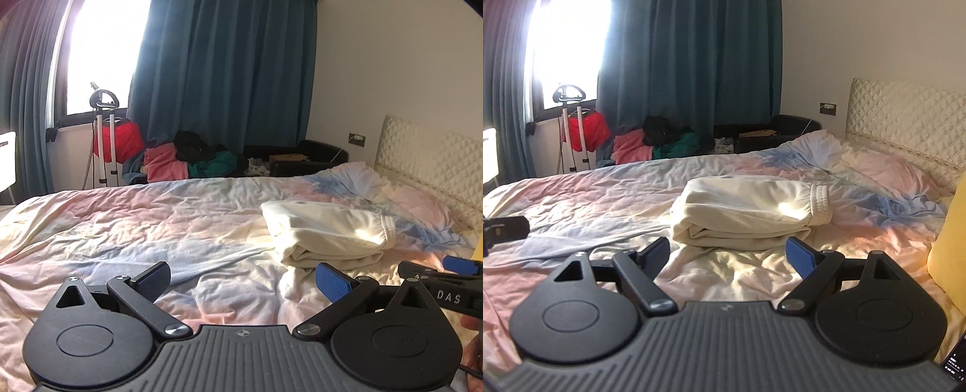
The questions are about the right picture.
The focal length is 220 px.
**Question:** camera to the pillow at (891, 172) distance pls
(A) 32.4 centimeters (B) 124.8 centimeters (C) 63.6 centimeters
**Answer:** C

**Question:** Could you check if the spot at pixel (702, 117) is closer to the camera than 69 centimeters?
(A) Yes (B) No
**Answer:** B

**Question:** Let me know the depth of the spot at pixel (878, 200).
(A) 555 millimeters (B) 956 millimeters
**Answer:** A

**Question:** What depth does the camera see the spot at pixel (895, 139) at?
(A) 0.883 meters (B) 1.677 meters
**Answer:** A

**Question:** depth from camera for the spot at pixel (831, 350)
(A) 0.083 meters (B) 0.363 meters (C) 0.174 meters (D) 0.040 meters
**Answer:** D

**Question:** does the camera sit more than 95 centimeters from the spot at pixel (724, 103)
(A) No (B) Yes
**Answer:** B

